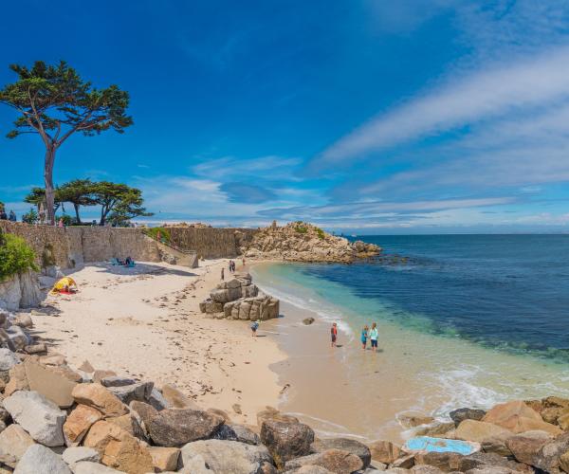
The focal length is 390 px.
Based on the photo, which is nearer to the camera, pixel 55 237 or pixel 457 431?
pixel 457 431

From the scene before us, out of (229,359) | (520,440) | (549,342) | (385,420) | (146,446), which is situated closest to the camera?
(146,446)

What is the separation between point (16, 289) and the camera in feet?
60.2

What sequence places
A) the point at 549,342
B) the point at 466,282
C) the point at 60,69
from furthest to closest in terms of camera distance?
the point at 466,282
the point at 60,69
the point at 549,342

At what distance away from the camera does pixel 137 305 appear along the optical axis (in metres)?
25.1

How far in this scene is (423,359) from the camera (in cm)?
1877

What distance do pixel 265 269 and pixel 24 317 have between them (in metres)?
44.2

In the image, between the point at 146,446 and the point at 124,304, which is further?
the point at 124,304

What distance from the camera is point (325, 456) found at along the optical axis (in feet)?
25.6

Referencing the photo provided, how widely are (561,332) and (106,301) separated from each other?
27.9m

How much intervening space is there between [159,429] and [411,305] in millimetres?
28781

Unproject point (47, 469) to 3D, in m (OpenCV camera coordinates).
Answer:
(-3.09, 3.04, 5.14)

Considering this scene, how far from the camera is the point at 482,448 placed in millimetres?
10016

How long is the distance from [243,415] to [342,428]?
3116 millimetres

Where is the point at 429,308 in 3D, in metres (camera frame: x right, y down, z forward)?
(11.69, 5.79, 31.88)

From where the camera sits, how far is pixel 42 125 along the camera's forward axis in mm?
33375

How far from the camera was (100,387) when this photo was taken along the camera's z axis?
24.6 ft

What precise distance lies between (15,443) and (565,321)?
1221 inches

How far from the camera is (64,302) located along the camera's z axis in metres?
21.8

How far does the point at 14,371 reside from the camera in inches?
295

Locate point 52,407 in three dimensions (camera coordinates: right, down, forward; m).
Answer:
(-3.99, 2.93, 6.78)

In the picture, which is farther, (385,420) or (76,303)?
(76,303)

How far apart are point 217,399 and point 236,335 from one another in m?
8.74
